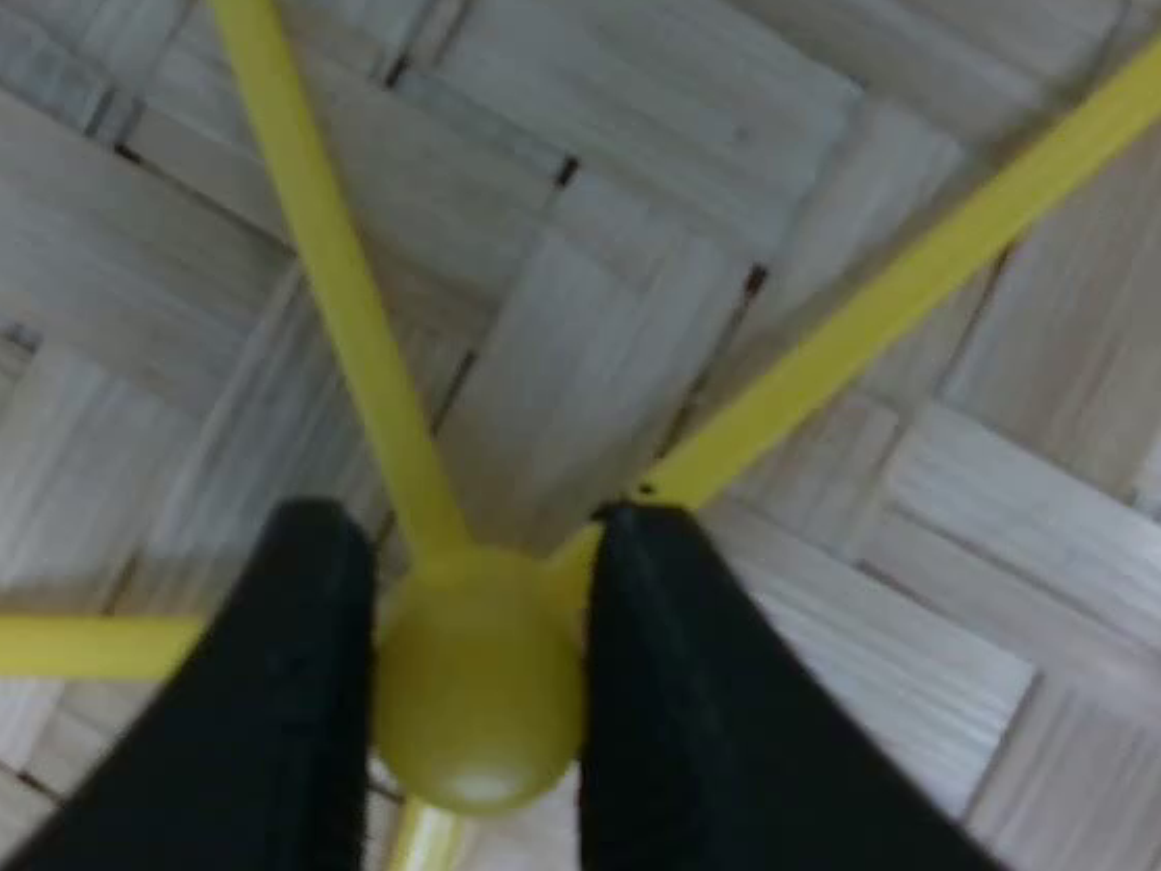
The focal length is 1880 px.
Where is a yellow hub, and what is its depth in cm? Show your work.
Pixel: (482, 707)
Endpoints: (479, 551), (479, 813)
Size in the image = 813 - 551 = 262 px
True size ≈ 1.6 cm
Depth = focal length · true size / size in the image = 1880 · 1.6 / 262 = 11.5 cm
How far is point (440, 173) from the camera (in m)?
0.151
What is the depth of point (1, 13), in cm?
15.1
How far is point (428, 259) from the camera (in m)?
0.151
